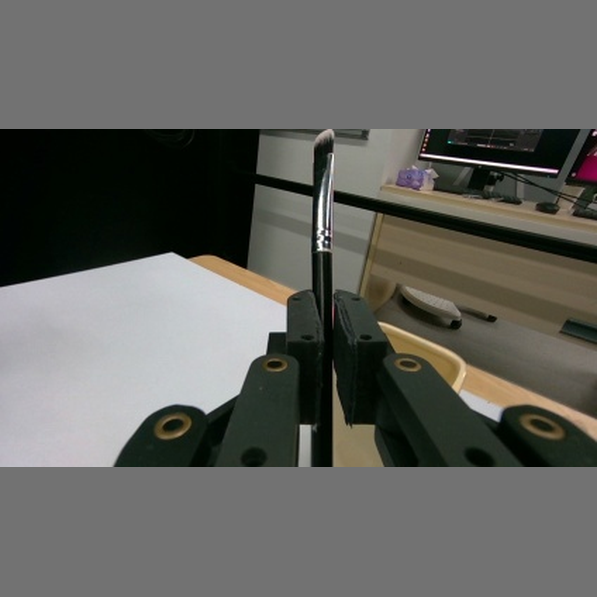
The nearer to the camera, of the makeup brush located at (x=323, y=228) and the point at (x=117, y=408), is the makeup brush located at (x=323, y=228).
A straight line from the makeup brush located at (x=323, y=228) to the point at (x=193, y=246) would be 1.527 meters long.
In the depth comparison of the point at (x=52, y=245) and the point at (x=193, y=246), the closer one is the point at (x=52, y=245).
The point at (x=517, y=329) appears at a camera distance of 1.898 meters.
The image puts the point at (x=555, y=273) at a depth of 1.080 meters.
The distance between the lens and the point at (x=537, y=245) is 0.822 meters.
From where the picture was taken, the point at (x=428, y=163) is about 1.667 meters away.
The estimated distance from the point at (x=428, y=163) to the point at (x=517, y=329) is 1.165 meters.
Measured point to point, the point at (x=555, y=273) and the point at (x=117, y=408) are 1.359 meters apart.
